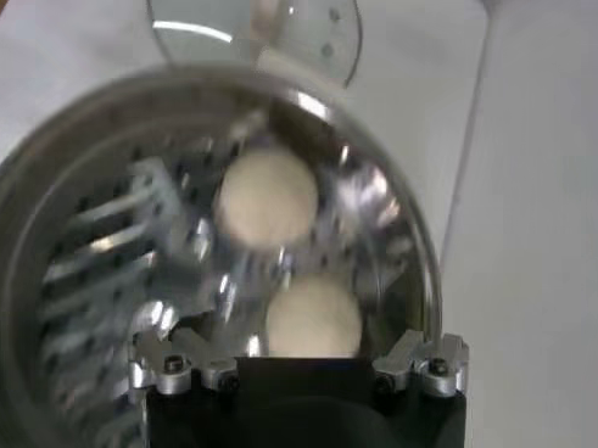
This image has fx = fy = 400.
Operator: How far back from the lens is pixel (168,43)? In inches, please. Digits only.
Robot: 18.5
Operator: For my depth test, please say which of pixel (457,49) and pixel (137,37) is the farther object.
Robot: pixel (457,49)
Operator: Next, the distance between pixel (168,43) and pixel (397,20). In inches, please. Digits only.
Robot: 13.0
Operator: I'd like the distance from the camera to pixel (397,20). In inches, please. Digits only.
Robot: 23.1
Operator: Find the depth of pixel (555,139). In inches, please. Digits only.
Robot: 20.5
